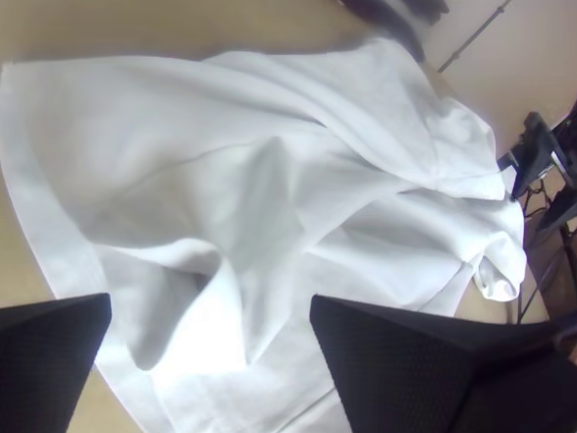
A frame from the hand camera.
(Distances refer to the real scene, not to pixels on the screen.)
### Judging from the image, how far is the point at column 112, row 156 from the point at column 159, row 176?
2.9 cm

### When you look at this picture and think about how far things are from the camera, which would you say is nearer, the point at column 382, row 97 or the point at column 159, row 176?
The point at column 159, row 176

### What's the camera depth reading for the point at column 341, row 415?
18.0 cm

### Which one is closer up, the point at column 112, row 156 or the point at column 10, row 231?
The point at column 10, row 231

